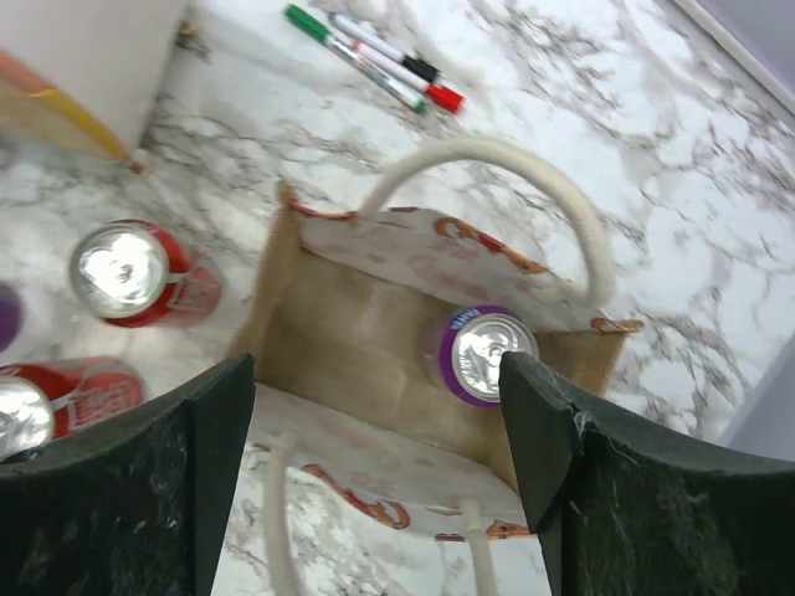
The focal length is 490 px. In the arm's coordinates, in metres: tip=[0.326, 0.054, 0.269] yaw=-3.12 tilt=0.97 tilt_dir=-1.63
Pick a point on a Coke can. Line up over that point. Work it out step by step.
Coke can: pixel (139, 278)
Going straight down, the gripper lands at: (351, 350)
Error right in the picture ≈ -0.123 m
Error up in the picture ≈ 0.043 m
Picture right, in the arm's axes = (cos(yaw), sin(yaw)) = (cos(-3.12), sin(-3.12)) = (-1.000, -0.022)
Picture up, in the arm's axes = (-sin(yaw), cos(yaw)) = (0.022, -1.000)
Move = error right · picture right + error up · picture up = -0.123 · (-1.000, -0.022) + 0.043 · (0.022, -1.000) = (0.124, -0.040) m
Goal = tip + move = (0.326, 0.054) + (0.124, -0.040) = (0.450, 0.014) m
Length of the move = √(0.124² + (-0.040)²) = 0.130 m
Lined up already (within 0.02 m)? 0.130 ≥ 0.02, so no
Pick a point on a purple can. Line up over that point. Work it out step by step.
Purple can: pixel (465, 348)
Going straight down, the gripper lands at: (351, 350)
Error right in the picture ≈ 0.066 m
Error up in the picture ≈ 0.002 m
Picture right, in the arm's axes = (cos(yaw), sin(yaw)) = (cos(-3.12), sin(-3.12)) = (-1.000, -0.022)
Picture up, in the arm's axes = (-sin(yaw), cos(yaw)) = (0.022, -1.000)
Move = error right · picture right + error up · picture up = 0.066 · (-1.000, -0.022) + 0.002 · (0.022, -1.000) = (-0.066, -0.003) m
Goal = tip + move = (0.326, 0.054) + (-0.066, -0.003) = (0.260, 0.051) m
Length of the move = √((-0.066)² + (-0.003)²) = 0.066 m
Lined up already (within 0.02 m)? 0.066 ≥ 0.02, so no
